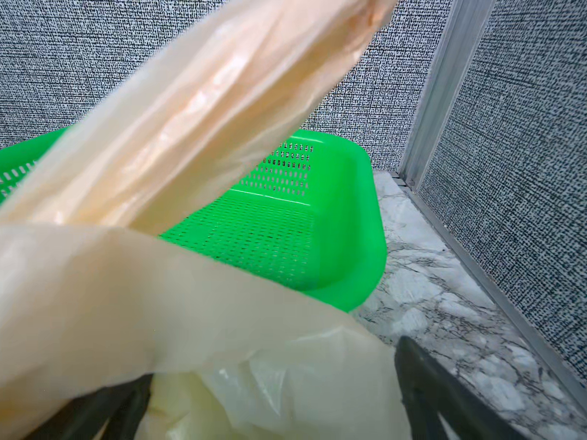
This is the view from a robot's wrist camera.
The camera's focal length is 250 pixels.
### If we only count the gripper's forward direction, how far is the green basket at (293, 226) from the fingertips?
22.1 cm

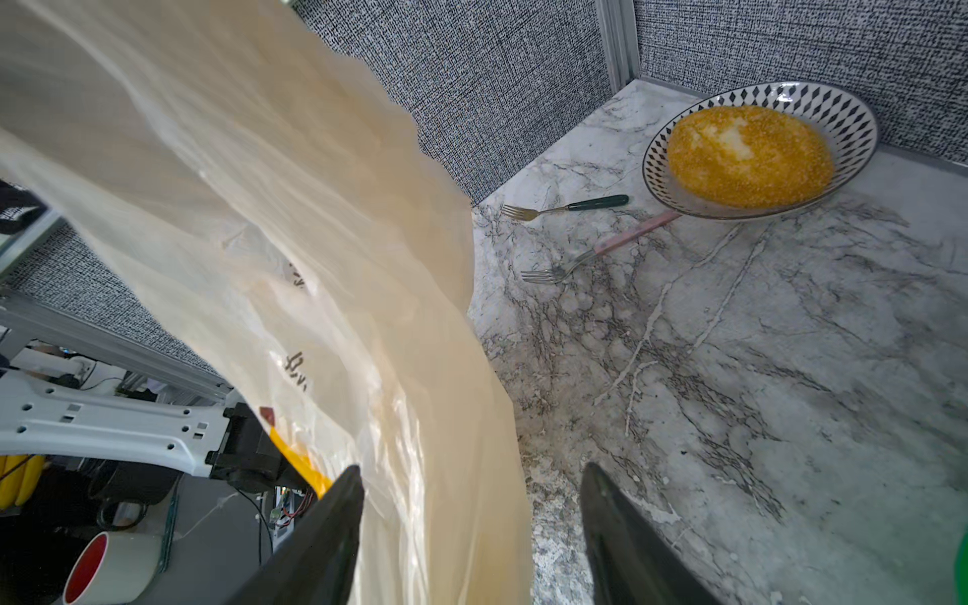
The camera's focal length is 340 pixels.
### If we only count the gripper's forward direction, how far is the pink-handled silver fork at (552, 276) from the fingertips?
38.5 cm

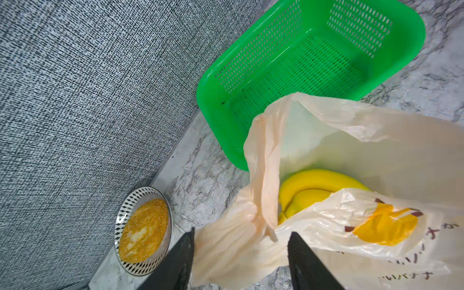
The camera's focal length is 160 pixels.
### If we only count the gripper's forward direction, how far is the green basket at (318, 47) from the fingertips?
38.7 cm

